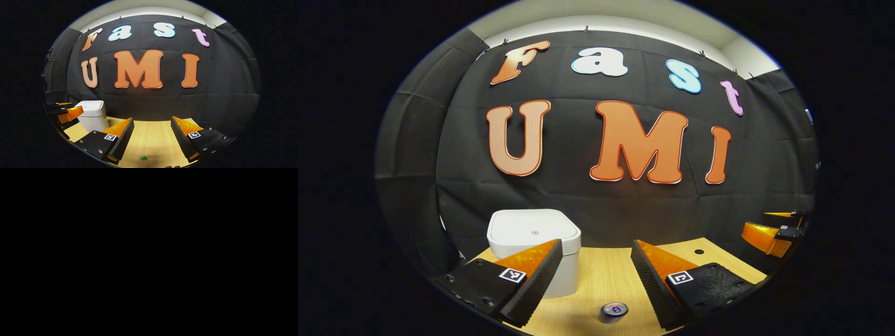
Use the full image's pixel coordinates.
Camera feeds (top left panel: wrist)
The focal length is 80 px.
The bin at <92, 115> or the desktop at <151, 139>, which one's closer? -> bin
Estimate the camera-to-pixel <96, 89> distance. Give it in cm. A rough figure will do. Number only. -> 55
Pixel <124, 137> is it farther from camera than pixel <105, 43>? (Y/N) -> N
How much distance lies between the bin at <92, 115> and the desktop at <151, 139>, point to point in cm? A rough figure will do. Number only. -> 38
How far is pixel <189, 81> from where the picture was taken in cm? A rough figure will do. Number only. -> 49
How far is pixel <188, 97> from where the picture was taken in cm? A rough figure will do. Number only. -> 51
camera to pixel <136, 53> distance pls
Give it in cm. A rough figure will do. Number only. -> 47
